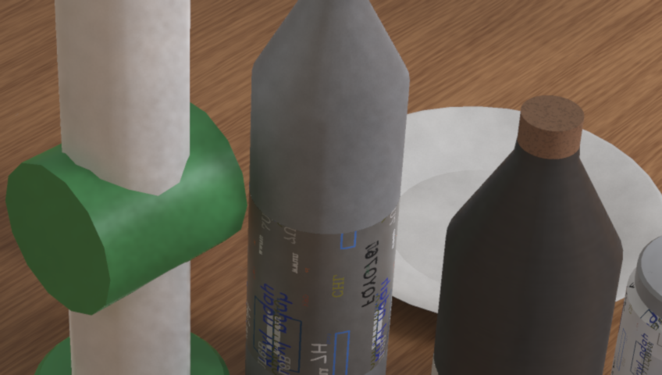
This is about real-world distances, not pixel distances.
The Euclidean distance from pixel (421, 145) to pixel (294, 151) measures 0.36 m.
Looking through the camera, pixel (38, 208) is about 1.02 m away.
From the viewpoint of this photo, pixel (421, 145) is 1.37 m away.
